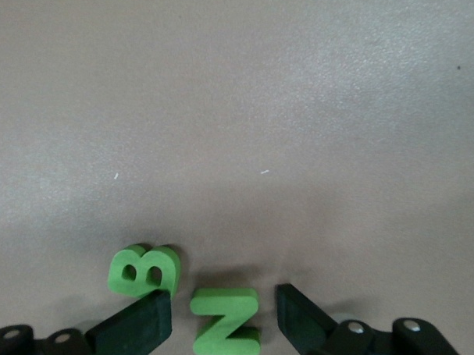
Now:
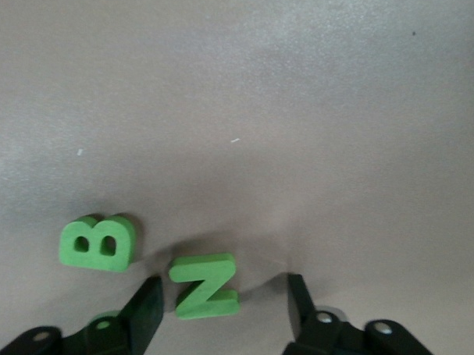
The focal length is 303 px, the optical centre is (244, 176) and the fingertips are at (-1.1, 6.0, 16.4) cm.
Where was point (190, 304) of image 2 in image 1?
[208, 340]
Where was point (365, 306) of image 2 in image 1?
out of view
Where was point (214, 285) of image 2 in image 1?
[235, 322]
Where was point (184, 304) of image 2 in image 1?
[202, 339]
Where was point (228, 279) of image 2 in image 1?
[250, 317]
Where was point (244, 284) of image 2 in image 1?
[267, 324]
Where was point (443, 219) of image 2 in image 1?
out of view
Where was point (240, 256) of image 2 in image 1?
[265, 293]
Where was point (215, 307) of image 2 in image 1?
[235, 346]
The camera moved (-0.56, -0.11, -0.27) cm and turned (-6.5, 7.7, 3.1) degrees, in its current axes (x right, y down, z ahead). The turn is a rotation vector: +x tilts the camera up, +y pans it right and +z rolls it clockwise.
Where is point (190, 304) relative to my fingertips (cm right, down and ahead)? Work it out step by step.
Same point in image 1: (208, 340)
Lens distortion: small
Corrected for the turn = (208, 340) rotated by (6.5, -7.7, -3.1) degrees = (177, 304)
Shift in x = 177 − 190 = -13 px
Pixels from centre = 177 − 244 = -67 px
Depth = (focal length × move right − pixels from centre × move ahead) / shift = (303 × (-0.56) − (-67) × (-0.27)) / (-13) = (-169.68 − 18.09) / (-13) = -187.77 / (-13) = 14.4 cm
Right of the camera = (x − centre x) × depth / focal length = (190 − 244) × 14.4 / 303 = -2.6 cm
Down from the camera = (y − centre y) × depth / focal length = (304 − 176) × 14.4 / 303 = 6.1 cm
Offset = (right, down, depth) − fingertips = (-2.6, 6.1, 14.4) − (-1.1, 6.0, 16.4) = (-1.5, 0.1, -2.0) cm
Between the fingers? yes
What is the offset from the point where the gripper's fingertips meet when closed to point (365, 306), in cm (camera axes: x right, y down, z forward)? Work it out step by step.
Same point in image 1: out of view, so can't triangulate
Estimated depth ≈ 16.2 cm
Right of the camera = (x − centre x) × depth / focal length = (365 − 244) × 16.2 / 303 = 6.5 cm
Down from the camera = (y − centre y) × depth / focal length = (306 − 176) × 16.2 / 303 = 7.0 cm
Offset = (right, down, depth) − fingertips = (6.5, 7.0, 16.2) − (-1.1, 6.0, 16.4) = (7.6, 1.0, -0.2) cm
Between the fingers? no
